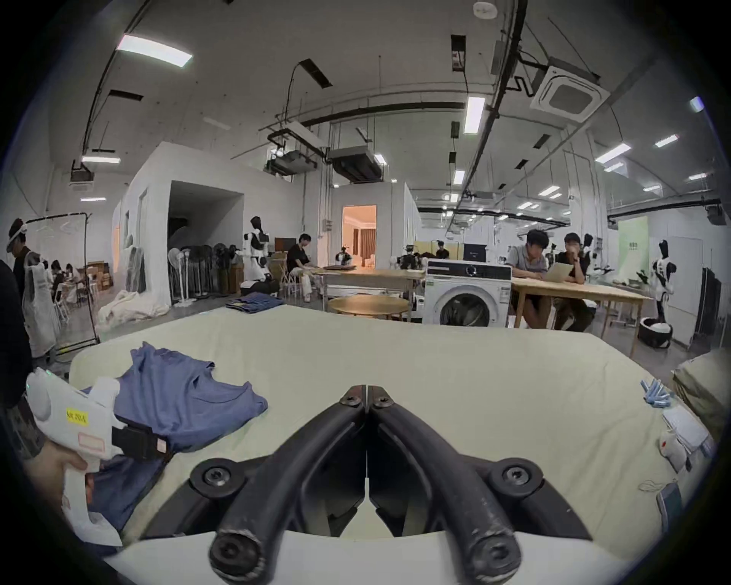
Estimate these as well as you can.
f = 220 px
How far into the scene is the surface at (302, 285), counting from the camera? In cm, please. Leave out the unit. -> 387.9
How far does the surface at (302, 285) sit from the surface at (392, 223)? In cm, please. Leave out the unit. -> 366.2
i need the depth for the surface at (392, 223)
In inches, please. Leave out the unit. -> 246.4
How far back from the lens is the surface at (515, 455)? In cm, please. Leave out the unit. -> 23.3
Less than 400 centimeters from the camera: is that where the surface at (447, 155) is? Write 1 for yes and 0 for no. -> 0
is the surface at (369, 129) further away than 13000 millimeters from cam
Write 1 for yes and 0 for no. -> 0
